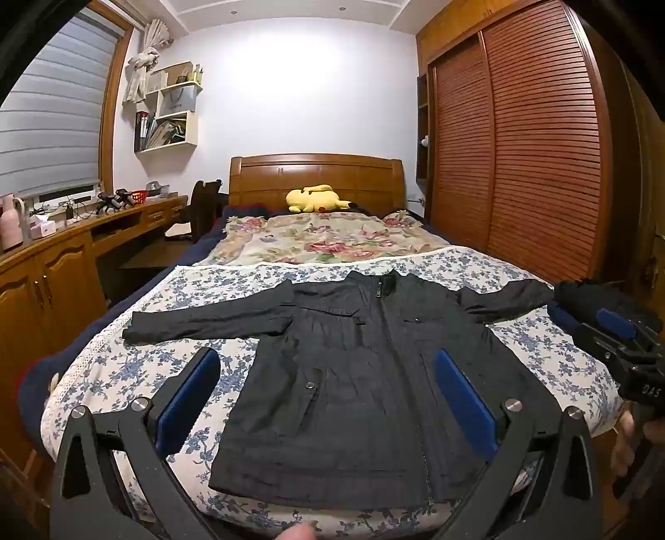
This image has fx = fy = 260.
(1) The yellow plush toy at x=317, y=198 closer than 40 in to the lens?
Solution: no
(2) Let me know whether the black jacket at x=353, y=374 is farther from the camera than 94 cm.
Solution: no
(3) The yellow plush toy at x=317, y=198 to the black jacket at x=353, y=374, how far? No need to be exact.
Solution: 155 cm
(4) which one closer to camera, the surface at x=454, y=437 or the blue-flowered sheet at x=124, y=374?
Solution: the surface at x=454, y=437
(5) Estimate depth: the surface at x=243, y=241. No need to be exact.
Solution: 124 cm
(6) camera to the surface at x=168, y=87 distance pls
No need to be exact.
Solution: 134 cm
